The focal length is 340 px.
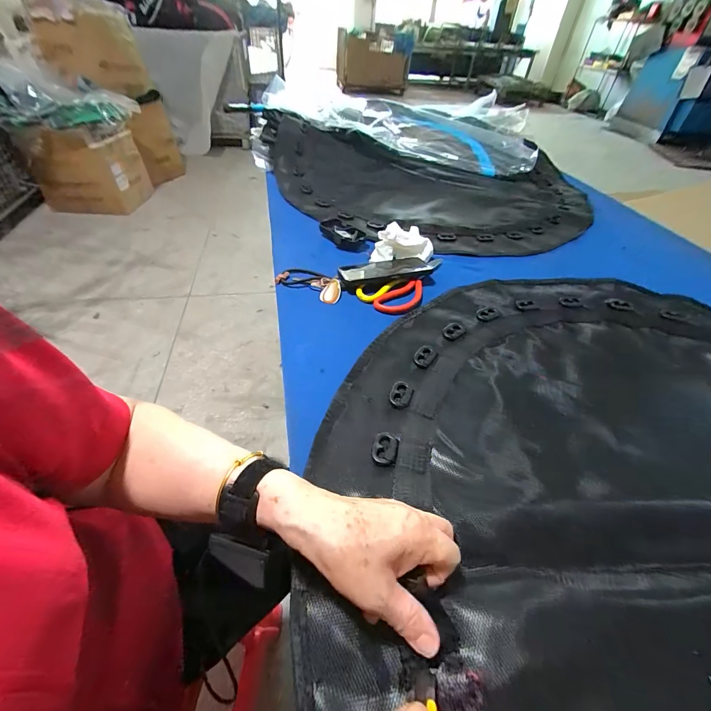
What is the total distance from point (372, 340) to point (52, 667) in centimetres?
41.8

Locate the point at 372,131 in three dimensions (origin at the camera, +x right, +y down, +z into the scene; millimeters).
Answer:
(53, -694, 1046)

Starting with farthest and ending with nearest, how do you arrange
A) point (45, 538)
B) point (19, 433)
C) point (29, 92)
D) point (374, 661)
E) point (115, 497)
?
point (29, 92), point (115, 497), point (374, 661), point (19, 433), point (45, 538)

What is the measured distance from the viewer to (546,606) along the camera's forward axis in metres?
0.277

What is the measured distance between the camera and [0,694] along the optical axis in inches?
6.13

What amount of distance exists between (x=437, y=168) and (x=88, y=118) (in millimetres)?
1978

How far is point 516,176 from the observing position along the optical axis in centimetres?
102.2

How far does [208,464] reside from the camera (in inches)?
11.54

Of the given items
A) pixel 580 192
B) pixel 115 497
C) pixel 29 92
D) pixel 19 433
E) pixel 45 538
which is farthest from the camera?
pixel 29 92

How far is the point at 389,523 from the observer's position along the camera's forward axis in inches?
9.95

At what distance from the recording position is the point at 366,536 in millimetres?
245

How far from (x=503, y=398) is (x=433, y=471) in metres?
0.148

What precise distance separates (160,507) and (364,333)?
1.093ft

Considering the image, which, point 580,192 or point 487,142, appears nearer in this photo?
point 580,192

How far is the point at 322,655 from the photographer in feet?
0.836

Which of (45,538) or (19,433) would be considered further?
(19,433)

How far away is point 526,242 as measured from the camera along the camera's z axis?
2.513 feet

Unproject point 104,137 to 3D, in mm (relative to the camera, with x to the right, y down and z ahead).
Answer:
(-1381, -1195, 1853)

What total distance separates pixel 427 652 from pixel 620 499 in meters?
0.258

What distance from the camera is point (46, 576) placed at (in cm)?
18.1

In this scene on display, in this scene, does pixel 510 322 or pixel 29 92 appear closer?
pixel 510 322

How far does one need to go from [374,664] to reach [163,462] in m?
0.239

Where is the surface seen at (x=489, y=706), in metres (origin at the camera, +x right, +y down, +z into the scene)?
(0.093, 0.245, 0.235)
